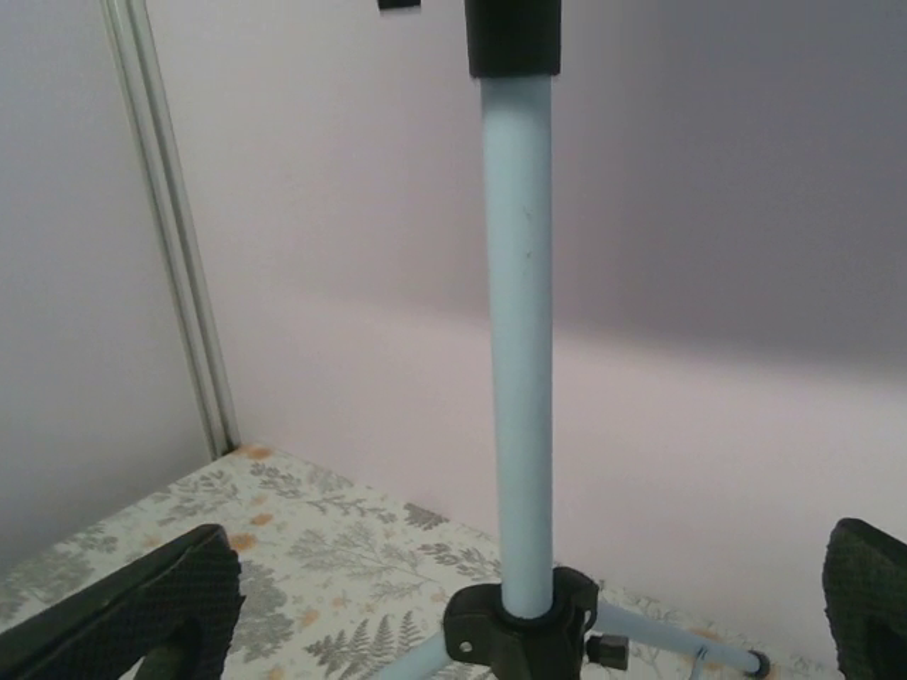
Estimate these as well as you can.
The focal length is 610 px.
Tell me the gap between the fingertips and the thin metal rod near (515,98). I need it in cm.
Roughly 10.8 cm
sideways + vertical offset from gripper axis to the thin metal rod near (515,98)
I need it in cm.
Left 0.7 cm, up 6.2 cm
